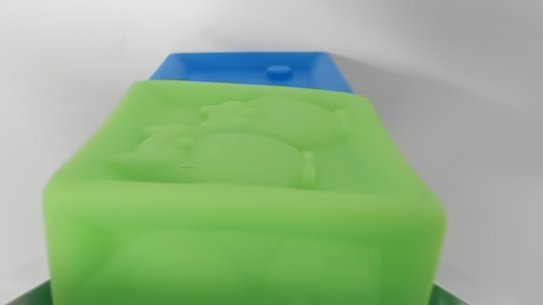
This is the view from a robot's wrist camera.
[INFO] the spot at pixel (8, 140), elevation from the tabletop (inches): 0.0
